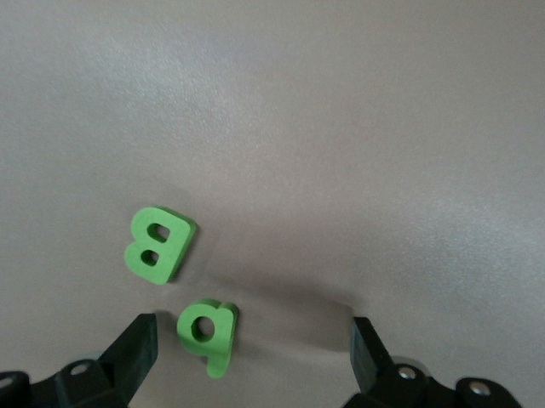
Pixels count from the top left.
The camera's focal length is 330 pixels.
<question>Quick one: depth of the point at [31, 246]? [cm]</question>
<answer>15.0 cm.</answer>
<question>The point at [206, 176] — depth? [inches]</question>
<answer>5.7 in.</answer>
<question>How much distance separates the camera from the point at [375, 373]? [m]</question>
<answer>0.113 m.</answer>
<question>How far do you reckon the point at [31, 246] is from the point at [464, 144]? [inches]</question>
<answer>7.8 in.</answer>
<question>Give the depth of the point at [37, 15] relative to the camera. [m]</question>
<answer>0.141 m.</answer>
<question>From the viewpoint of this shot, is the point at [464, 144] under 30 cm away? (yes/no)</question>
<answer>Yes.</answer>
